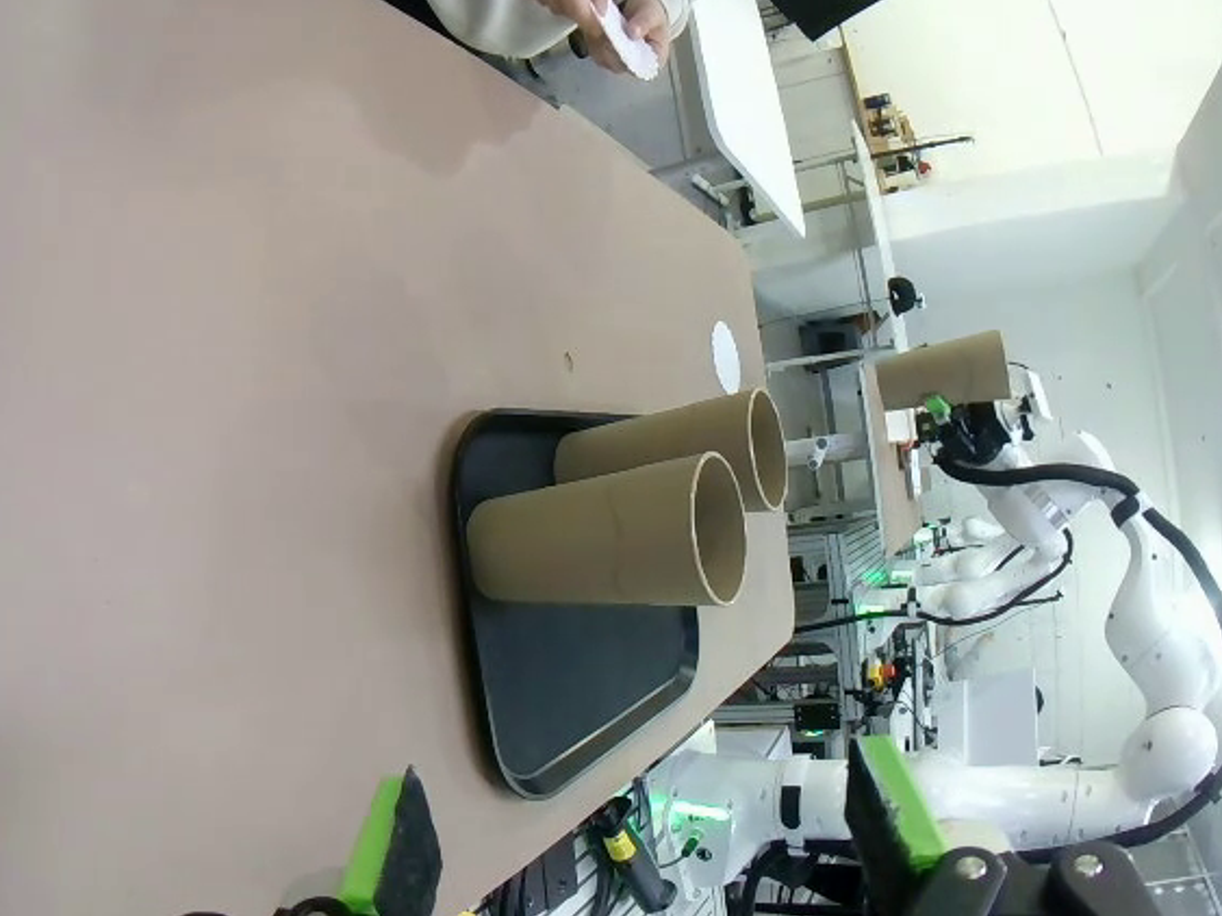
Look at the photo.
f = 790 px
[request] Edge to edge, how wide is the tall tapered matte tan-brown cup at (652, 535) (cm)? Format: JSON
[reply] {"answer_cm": 7.1}
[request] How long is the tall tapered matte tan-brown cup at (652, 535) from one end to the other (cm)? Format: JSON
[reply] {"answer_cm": 16.9}
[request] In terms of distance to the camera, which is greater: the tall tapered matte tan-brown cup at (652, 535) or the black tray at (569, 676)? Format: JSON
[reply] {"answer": "black tray"}
